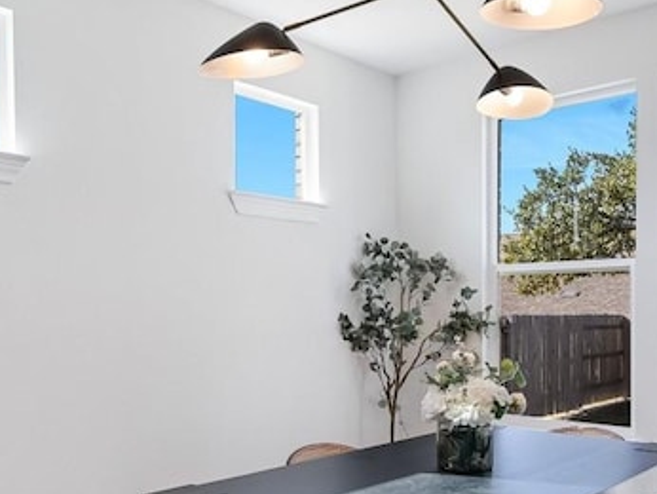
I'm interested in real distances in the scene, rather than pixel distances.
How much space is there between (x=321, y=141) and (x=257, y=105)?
17.7 inches

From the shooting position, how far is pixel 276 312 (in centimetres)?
409

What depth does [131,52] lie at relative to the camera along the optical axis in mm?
3543

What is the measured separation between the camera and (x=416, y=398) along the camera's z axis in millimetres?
4673

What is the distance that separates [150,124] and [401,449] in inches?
76.8

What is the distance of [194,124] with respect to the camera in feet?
12.4

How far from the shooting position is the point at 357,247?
462 cm

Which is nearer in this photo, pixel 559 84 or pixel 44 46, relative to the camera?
pixel 44 46

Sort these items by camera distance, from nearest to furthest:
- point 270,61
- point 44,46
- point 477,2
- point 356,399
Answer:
point 270,61 → point 44,46 → point 477,2 → point 356,399

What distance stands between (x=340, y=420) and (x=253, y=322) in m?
0.92

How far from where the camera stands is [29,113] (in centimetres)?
317

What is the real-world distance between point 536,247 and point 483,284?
39 centimetres

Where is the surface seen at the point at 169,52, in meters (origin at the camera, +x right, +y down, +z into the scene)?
(-0.76, -0.93, 3.71)

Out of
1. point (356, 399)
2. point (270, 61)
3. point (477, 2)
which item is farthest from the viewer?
point (356, 399)

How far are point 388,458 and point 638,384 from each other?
183 centimetres

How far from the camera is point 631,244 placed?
383 cm

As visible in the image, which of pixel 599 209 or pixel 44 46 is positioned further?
pixel 599 209

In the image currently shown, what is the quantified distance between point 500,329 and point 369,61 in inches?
73.8

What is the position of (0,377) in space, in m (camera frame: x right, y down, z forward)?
(-1.30, 0.53, 2.98)

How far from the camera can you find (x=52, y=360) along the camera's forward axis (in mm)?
3136

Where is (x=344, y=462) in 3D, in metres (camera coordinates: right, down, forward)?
(0.06, 0.74, 2.45)

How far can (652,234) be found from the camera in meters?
3.69

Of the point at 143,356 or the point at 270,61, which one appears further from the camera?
the point at 143,356
